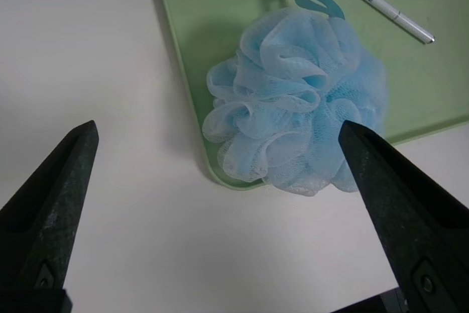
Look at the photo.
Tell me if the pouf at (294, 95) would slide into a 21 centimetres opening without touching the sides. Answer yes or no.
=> yes
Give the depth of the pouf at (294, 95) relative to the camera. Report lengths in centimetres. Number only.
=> 20.3
